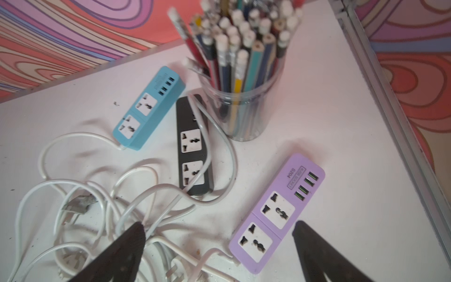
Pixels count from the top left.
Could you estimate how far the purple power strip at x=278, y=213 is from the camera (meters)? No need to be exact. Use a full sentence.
Seen from the camera, the purple power strip at x=278, y=213 lies at a depth of 0.21 m.
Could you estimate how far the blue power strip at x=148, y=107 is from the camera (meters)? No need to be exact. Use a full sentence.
Seen from the camera, the blue power strip at x=148, y=107 lies at a depth of 0.30 m.
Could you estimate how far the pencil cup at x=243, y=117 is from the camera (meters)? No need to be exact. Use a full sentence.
Seen from the camera, the pencil cup at x=243, y=117 lies at a depth of 0.18 m.
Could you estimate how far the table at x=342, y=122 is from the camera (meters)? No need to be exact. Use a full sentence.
Seen from the camera, the table at x=342, y=122 lies at a depth of 0.25 m.
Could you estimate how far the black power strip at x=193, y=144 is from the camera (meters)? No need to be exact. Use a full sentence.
Seen from the camera, the black power strip at x=193, y=144 lies at a depth of 0.26 m.
